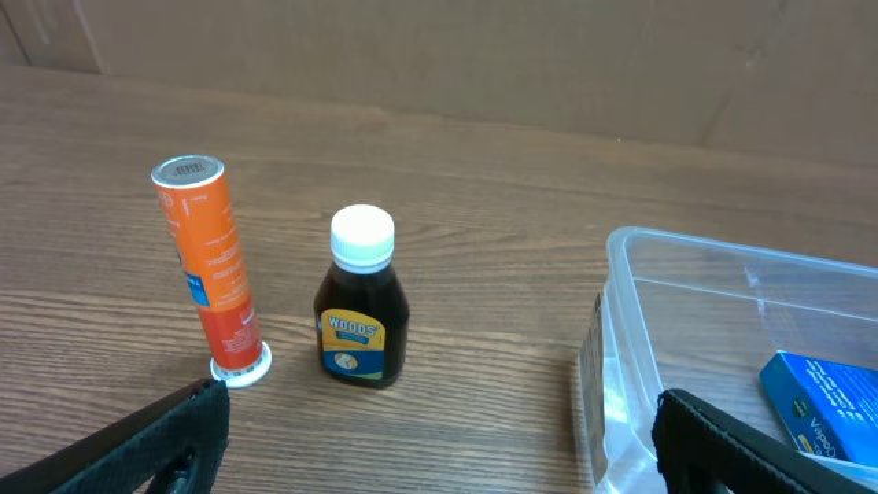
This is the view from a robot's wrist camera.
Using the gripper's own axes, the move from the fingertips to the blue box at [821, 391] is 224 mm to the right, 117 mm down and 125 mm forward.
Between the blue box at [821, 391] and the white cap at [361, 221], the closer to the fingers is the white cap.
